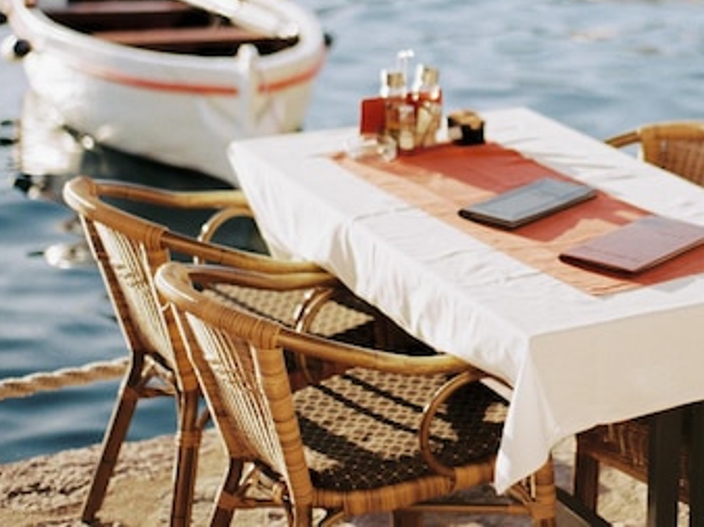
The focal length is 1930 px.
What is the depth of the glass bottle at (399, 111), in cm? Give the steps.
Endpoints: (394, 69), (399, 152)
Real size ~ 18.6 cm
Apparent size = sqrt((399 - 394)**2 + (152 - 69)**2) = 83 px
Depth = focal length * real size / apparent size = 1930 * 18.6 / 83 = 432.5 cm
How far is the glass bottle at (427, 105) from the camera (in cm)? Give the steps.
Endpoints: (428, 64), (427, 146)
Real size ~ 18.3 cm
Apparent size = sqrt((428 - 427)**2 + (146 - 64)**2) = 82 px
Depth = focal length * real size / apparent size = 1930 * 18.3 / 82 = 430.7 cm
